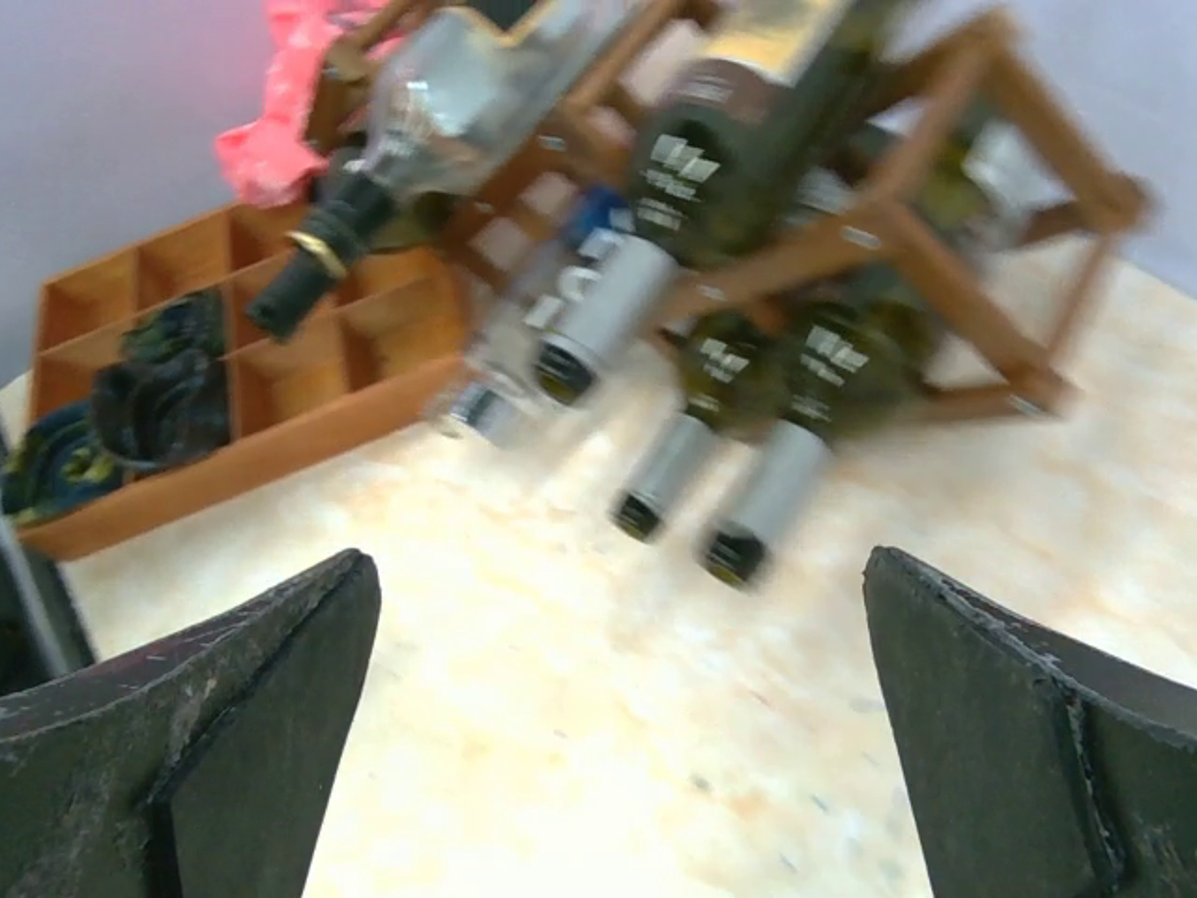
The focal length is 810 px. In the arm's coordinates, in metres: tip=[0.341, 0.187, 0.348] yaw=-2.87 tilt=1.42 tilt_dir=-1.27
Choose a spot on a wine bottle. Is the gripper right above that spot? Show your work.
Wine bottle: at (728, 375)
Spot straight below the gripper: (737, 815)
Offset right in the image ≈ 0.013 m
Offset up in the image ≈ 0.212 m
Image right, in the arm's axes = (cos(yaw), sin(yaw)) = (cos(-2.87), sin(-2.87)) = (-0.963, -0.268)
Image up, in the arm's axes = (-sin(yaw), cos(yaw)) = (0.268, -0.963)
Move = offset right × image right + offset up × image up = 0.013 × (-0.963, -0.268) + 0.212 × (0.268, -0.963) = (0.044, -0.208) m
Target = tip + move = (0.341, 0.187) + (0.044, -0.208) = (0.385, -0.021) m
Distance to move = √(0.044² + (-0.208)²) = 0.213 m
Lined up (within 0.02 m)? 0.213 ≥ 0.02, so no
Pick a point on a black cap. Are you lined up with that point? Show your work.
Black cap: at (563, 375)
Spot straight below the gripper: (737, 815)
Offset right in the image ≈ -0.044 m
Offset up in the image ≈ 0.126 m
Image right, in the arm's axes = (cos(yaw), sin(yaw)) = (cos(-2.87), sin(-2.87)) = (-0.963, -0.268)
Image up, in the arm's axes = (-sin(yaw), cos(yaw)) = (0.268, -0.963)
Move = offset right × image right + offset up × image up = -0.044 × (-0.963, -0.268) + 0.126 × (0.268, -0.963) = (0.076, -0.110) m
Target = tip + move = (0.341, 0.187) + (0.076, -0.110) = (0.417, 0.077) m
Distance to move = √(0.076² + (-0.110)²) = 0.134 m
Lined up (within 0.02 m)? 0.134 ≥ 0.02, so no
